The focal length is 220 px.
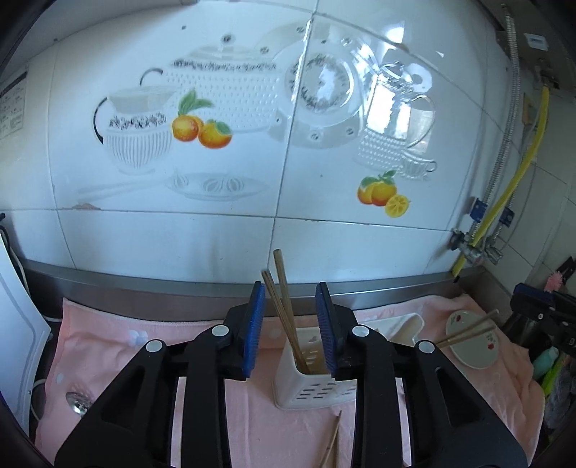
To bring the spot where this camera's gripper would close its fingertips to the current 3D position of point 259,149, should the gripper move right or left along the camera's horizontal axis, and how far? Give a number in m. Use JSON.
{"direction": "left", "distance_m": 0.033}

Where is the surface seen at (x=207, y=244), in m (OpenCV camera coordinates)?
(-0.104, 0.015, 0.265)

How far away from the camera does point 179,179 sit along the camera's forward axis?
21.6 cm

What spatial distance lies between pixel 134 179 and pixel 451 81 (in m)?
0.45

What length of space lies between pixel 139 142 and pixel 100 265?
7.96 inches

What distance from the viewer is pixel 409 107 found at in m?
0.22

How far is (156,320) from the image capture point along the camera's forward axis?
0.28 m

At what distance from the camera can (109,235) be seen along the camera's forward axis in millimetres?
224

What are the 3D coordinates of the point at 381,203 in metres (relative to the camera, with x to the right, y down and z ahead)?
(0.127, -0.040, 0.289)

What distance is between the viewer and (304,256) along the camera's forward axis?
1.008ft

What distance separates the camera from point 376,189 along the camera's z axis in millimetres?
276

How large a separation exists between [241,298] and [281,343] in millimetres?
114

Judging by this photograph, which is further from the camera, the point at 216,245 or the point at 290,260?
the point at 290,260

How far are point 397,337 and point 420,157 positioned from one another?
0.872 feet

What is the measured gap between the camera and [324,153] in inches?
9.33

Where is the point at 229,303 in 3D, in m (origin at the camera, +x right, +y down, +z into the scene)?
(-0.085, 0.099, 0.291)

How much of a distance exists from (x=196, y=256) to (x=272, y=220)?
0.365 feet

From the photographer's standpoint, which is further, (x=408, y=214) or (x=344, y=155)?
(x=408, y=214)

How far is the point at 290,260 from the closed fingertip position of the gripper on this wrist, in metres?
0.17

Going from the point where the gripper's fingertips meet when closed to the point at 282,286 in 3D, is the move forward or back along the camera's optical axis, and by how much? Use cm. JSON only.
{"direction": "forward", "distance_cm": 6.3}

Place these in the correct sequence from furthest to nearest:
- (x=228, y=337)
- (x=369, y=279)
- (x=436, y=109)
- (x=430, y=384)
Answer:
(x=369, y=279) > (x=436, y=109) > (x=228, y=337) > (x=430, y=384)

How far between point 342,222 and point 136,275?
30.8 cm

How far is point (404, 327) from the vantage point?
0.27 metres

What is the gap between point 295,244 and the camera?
29.3 centimetres

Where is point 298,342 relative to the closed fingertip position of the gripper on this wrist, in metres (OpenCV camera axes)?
(0.009, 0.088, 0.098)

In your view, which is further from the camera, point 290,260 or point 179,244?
point 290,260

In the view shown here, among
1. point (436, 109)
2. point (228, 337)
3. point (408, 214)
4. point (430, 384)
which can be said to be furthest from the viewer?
point (408, 214)
